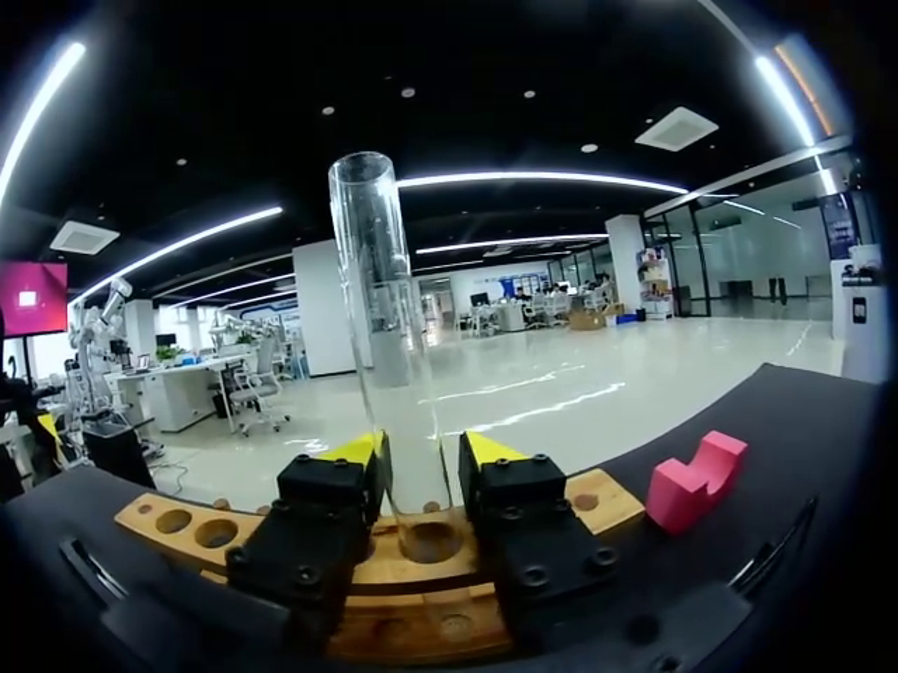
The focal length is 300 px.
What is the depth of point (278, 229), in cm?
414.8
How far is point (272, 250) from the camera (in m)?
4.676
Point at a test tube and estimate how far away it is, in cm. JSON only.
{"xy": [375, 265], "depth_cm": 9.6}
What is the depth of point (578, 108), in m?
2.313
